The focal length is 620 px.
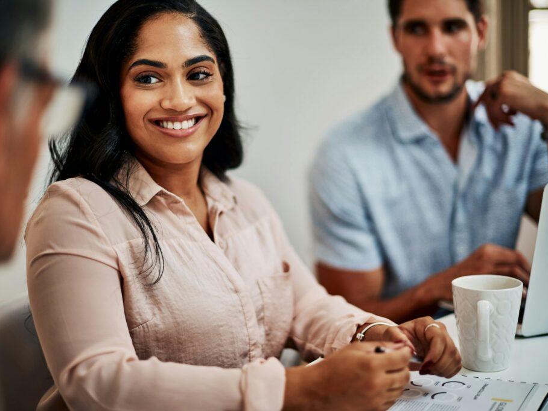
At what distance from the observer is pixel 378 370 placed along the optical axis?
2.20ft

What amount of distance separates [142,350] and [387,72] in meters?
1.59

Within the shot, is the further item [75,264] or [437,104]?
[437,104]

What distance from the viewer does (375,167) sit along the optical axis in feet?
5.48

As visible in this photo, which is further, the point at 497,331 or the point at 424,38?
the point at 424,38

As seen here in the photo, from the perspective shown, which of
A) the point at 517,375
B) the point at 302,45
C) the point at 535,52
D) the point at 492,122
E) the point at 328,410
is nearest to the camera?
the point at 328,410

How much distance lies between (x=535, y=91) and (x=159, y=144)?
0.94 meters

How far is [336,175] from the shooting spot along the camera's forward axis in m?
1.64

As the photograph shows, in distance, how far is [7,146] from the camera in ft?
1.62

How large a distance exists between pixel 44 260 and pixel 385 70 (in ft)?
5.44

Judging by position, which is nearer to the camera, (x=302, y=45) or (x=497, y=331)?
(x=497, y=331)

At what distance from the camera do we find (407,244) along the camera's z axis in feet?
5.53

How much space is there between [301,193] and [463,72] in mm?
614

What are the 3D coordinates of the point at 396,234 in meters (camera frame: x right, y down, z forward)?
(0.33, 0.08, 1.67)

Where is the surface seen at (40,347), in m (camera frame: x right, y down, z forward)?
(-0.31, 0.19, 0.84)

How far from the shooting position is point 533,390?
0.74 metres

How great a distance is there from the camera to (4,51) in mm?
471

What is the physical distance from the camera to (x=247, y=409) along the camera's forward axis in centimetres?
68

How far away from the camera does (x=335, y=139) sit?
1.71m

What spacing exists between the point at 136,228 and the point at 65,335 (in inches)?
7.7

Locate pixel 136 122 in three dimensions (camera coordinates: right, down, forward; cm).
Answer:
(-20, -12, 91)

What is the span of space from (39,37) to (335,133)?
50.6 inches

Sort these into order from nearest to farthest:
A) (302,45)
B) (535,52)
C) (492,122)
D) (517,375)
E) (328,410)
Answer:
(328,410) → (517,375) → (492,122) → (302,45) → (535,52)
